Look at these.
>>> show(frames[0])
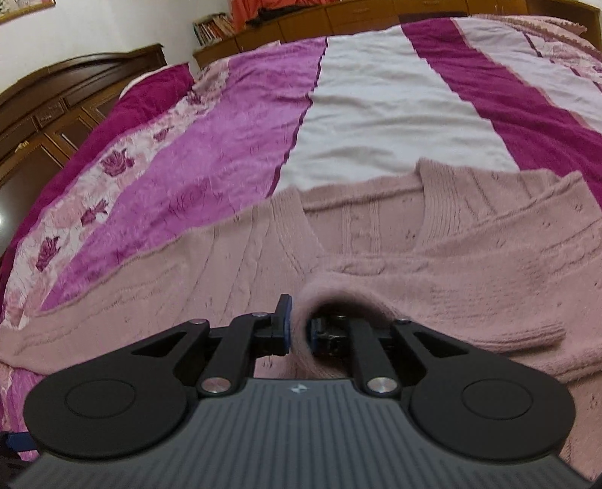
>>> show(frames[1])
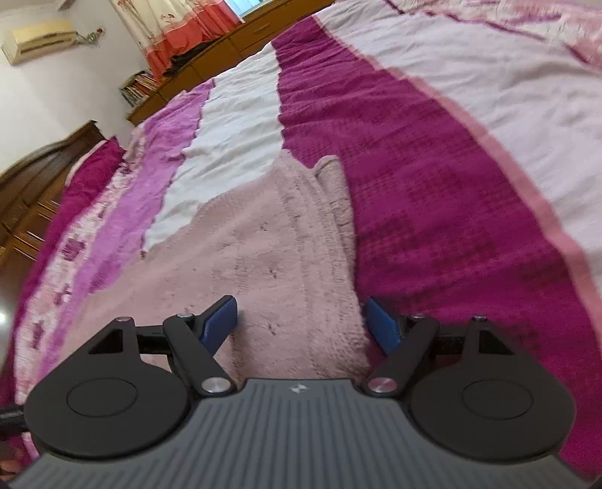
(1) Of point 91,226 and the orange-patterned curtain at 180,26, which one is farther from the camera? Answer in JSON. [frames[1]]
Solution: {"answer": "orange-patterned curtain at 180,26"}
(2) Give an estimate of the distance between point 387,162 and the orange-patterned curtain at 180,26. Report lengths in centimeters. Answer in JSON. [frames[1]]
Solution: {"answer_cm": 263.5}
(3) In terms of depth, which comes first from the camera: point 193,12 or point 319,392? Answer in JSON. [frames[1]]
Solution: {"answer": "point 319,392"}
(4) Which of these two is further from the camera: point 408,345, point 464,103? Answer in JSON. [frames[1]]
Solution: {"answer": "point 464,103"}
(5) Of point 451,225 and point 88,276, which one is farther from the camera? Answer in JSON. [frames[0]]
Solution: {"answer": "point 88,276"}
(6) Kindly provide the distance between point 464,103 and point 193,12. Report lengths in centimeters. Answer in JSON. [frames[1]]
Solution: {"answer_cm": 263.6}
